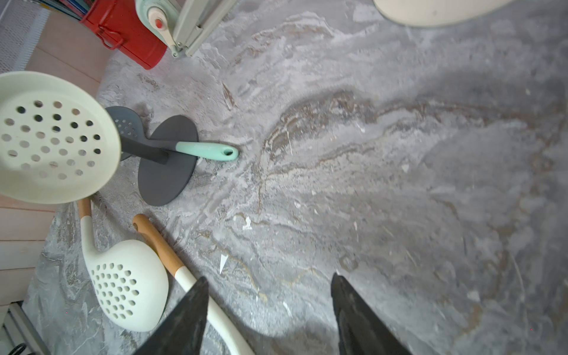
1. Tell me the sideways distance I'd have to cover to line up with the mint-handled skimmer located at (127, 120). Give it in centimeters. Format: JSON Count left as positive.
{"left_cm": 27.3}
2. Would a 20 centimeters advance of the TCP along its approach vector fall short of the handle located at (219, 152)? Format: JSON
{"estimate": false}
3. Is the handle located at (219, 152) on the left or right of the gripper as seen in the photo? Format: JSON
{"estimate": "left"}
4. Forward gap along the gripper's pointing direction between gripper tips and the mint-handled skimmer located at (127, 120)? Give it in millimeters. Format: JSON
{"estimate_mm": 308}
